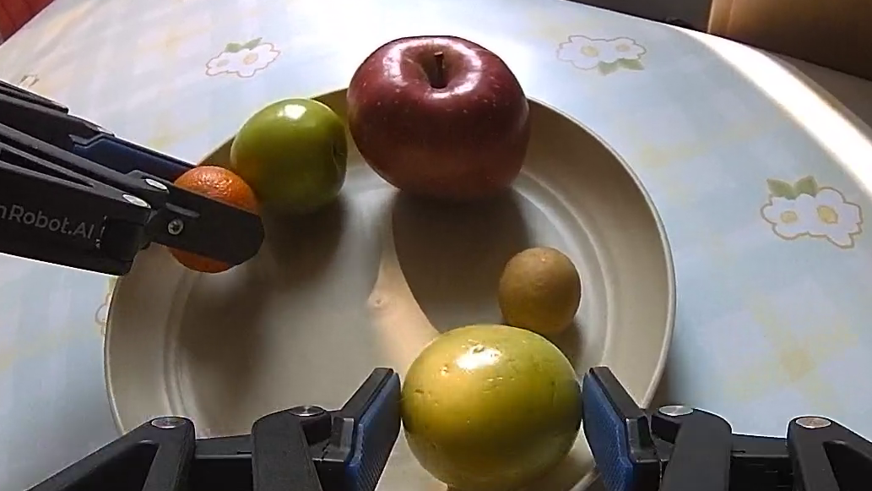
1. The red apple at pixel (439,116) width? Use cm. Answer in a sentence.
Measured across, the red apple at pixel (439,116) comes to 6.4 centimeters.
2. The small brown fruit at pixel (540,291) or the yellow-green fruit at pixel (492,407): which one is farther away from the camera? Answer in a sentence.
Of the small brown fruit at pixel (540,291) and the yellow-green fruit at pixel (492,407), the one sitting further away is the small brown fruit.
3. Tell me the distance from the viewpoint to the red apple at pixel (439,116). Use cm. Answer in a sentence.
The camera sees the red apple at pixel (439,116) at a depth of 20.6 centimeters.
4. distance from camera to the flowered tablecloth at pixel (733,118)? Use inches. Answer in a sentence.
Along the camera's viewing axis, the flowered tablecloth at pixel (733,118) is 10.9 inches out.
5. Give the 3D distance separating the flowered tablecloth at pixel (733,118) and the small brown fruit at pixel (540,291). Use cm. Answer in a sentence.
The small brown fruit at pixel (540,291) lies at a distance from the flowered tablecloth at pixel (733,118) of about 14.7 centimeters.
